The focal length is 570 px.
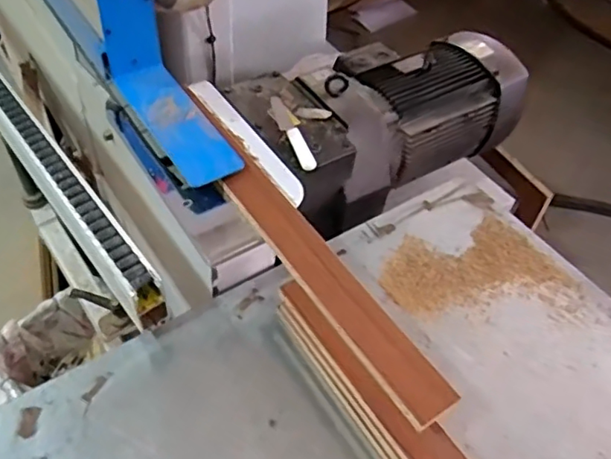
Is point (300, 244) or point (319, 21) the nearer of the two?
point (300, 244)

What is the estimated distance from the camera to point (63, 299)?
1425mm

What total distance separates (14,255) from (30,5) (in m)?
0.747

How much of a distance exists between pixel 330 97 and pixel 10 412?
66.5 centimetres

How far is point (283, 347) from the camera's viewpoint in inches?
30.07

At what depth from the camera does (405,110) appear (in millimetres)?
1024

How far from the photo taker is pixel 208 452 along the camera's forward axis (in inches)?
25.90

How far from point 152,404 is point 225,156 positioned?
1.093 ft

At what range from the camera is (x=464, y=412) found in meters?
0.729

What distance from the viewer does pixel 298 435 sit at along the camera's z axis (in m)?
0.678

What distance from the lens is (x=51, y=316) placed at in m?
1.407

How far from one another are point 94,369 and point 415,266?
1.566 feet

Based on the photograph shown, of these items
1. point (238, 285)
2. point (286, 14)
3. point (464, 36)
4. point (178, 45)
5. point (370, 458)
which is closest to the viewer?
point (370, 458)

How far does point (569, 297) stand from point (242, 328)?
0.483 meters

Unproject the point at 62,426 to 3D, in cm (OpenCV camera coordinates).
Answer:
(-28.9, 23.4, 65.5)

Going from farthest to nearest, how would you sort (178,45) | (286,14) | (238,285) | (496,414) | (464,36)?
(286,14)
(464,36)
(178,45)
(238,285)
(496,414)

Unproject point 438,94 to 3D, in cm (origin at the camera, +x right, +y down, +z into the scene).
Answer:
(24.2, -24.6, 104.7)

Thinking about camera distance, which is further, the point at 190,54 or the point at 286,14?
the point at 286,14

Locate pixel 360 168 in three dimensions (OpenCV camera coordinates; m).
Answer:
(0.091, -0.101, 0.945)

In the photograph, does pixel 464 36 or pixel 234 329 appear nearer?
pixel 234 329

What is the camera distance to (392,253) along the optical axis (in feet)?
2.865

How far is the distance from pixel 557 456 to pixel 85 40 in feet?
3.217

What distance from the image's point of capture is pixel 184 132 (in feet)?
2.595
